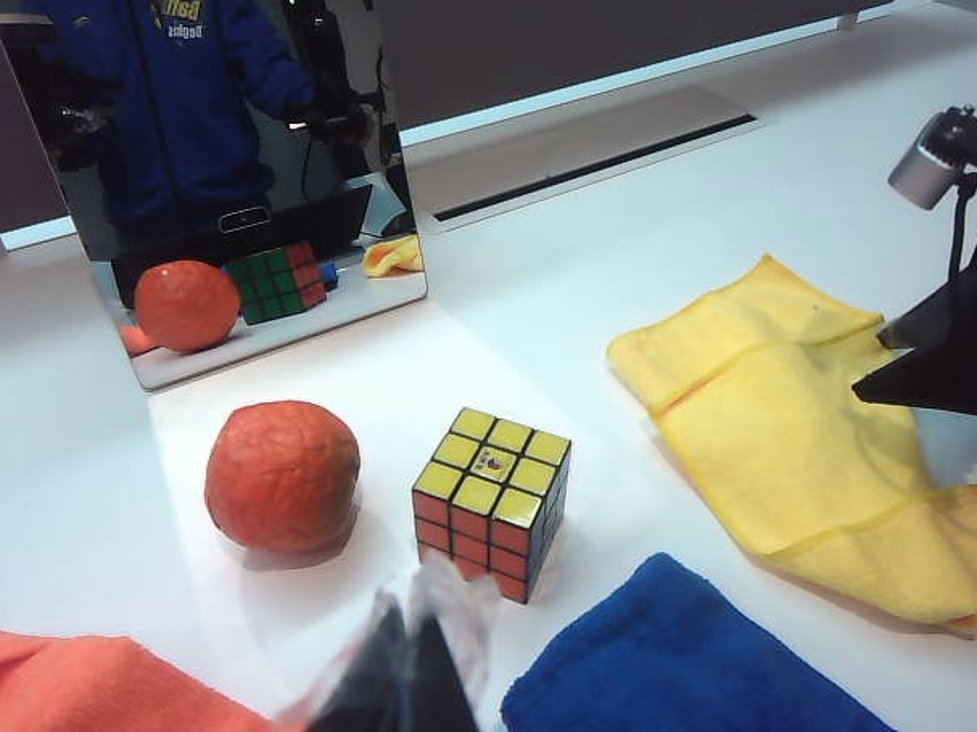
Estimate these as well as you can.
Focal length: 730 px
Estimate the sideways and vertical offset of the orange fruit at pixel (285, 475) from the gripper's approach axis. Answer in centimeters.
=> It's 7.6 cm to the left and 12.3 cm down in the gripper's frame.
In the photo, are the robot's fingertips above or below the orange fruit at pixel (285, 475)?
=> In the photo, the robot's fingertips are below the orange fruit at pixel (285, 475).
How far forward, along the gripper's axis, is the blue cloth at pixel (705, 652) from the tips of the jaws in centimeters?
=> Approx. 14.0 cm.
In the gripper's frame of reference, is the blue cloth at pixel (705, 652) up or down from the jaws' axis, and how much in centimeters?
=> Looks like 17.6 cm down.
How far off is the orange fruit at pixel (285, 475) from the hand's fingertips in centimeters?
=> roughly 23.6 cm
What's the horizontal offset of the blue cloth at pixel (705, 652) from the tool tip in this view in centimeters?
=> About 10.1 cm to the right, I think.
